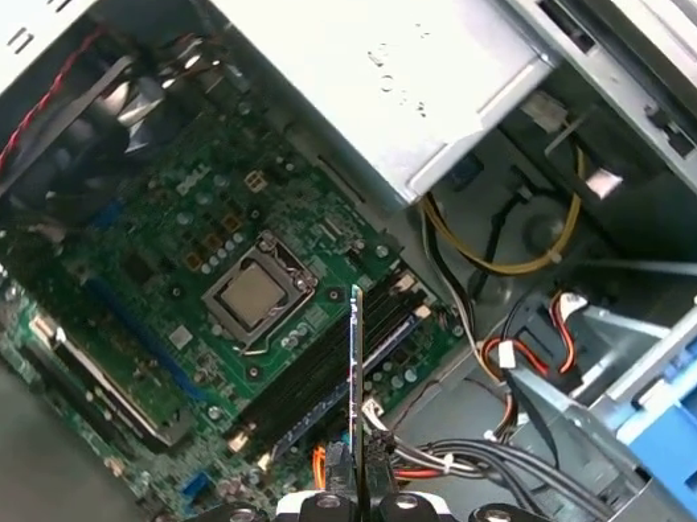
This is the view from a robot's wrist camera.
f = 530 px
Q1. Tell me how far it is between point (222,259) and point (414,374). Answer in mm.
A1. I get 147 mm.

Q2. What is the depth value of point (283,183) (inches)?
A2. It's 13.6 in away.

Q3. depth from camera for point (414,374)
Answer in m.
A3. It's about 0.344 m away.

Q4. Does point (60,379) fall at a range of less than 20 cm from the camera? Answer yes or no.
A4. No.

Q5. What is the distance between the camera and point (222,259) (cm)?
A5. 34.7 cm.

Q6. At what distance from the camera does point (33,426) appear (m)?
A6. The depth is 0.329 m.

